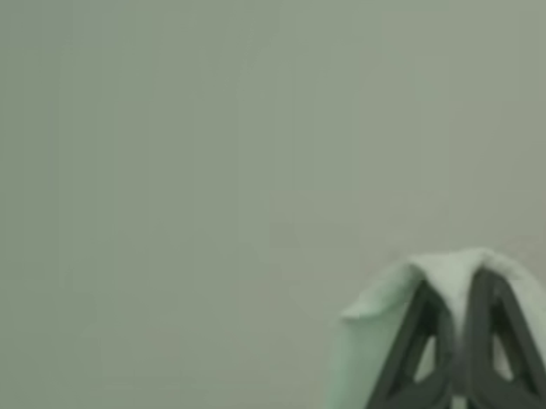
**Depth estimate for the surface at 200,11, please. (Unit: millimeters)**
about 321 millimeters

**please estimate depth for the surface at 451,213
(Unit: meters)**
about 0.339 meters

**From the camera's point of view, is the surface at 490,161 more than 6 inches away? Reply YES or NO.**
YES

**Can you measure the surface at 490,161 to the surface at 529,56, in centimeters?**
about 6.6 centimeters

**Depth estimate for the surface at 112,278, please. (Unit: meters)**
about 0.323 meters

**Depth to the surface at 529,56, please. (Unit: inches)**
about 14.0 inches

